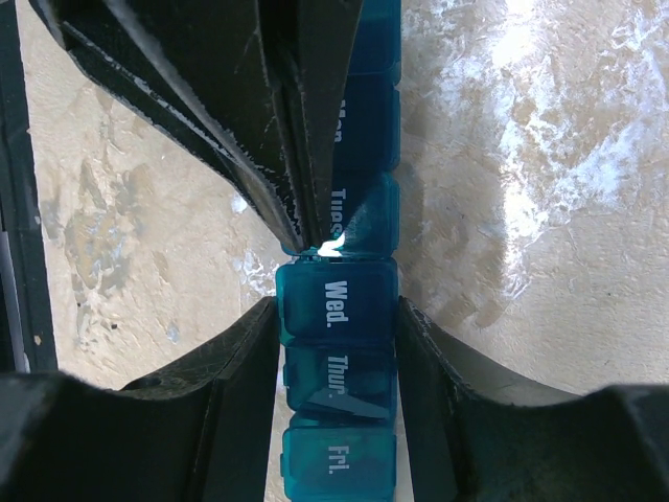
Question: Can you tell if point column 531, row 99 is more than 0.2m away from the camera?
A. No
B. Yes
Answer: A.

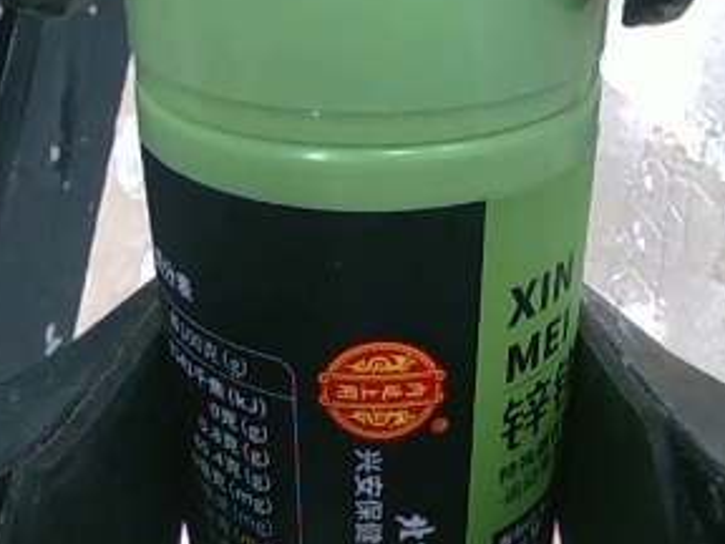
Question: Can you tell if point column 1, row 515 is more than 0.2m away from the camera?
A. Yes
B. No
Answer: B.

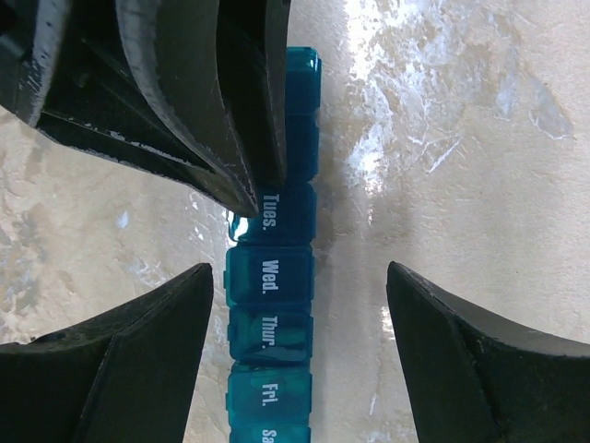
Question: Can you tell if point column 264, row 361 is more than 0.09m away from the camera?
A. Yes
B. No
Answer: A.

